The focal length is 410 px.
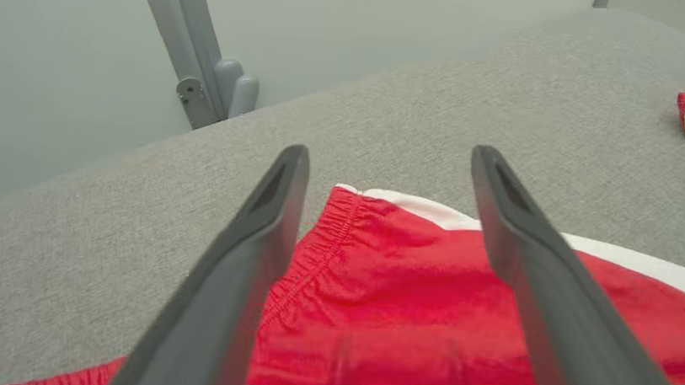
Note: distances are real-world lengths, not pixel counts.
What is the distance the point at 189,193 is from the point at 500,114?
0.245 m

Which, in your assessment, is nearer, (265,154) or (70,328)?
(70,328)

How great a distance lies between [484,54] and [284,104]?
8.46 inches

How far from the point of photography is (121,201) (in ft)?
0.958

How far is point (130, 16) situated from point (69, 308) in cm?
41.6

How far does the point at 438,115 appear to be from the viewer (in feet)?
1.083

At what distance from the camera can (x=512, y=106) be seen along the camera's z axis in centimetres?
33.4

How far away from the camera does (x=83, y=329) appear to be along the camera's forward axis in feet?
0.752

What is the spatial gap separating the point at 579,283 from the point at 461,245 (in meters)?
0.157

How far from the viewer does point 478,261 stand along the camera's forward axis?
0.694ft

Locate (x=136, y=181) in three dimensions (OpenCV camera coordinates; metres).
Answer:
(-0.146, -0.009, 0.305)

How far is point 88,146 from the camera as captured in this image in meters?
0.616

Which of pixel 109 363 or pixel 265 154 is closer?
pixel 109 363

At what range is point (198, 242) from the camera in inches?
10.25

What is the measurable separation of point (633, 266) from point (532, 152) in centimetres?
10.3

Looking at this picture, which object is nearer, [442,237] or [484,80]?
[442,237]

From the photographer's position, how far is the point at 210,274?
7.4 cm

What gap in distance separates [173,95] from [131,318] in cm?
46.6

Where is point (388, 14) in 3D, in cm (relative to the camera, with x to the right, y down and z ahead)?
(8.3, -32.0, 70.0)

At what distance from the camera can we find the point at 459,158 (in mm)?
294

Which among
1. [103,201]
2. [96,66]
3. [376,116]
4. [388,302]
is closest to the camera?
[388,302]

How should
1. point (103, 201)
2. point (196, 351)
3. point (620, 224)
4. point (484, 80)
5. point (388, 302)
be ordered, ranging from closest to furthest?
1. point (196, 351)
2. point (388, 302)
3. point (620, 224)
4. point (103, 201)
5. point (484, 80)

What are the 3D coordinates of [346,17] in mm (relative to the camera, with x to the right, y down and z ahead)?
(7, -297, 666)
